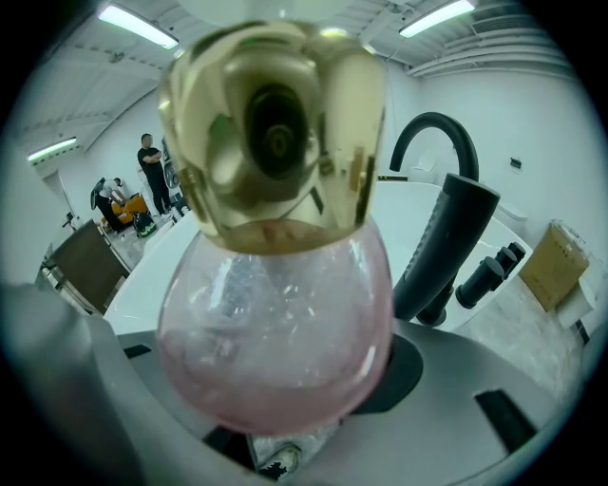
[INFO] depth gap point x=427, y=154 vs point x=391, y=235: 1200 mm.
[INFO] depth gap point x=380, y=170 vs point x=184, y=213: 1902 mm.
[INFO] distance camera to point x=401, y=196: 714 mm.
[INFO] point x=385, y=211 depth value: 742 mm.
[INFO] point x=394, y=270 distance from viewpoint: 730 mm.
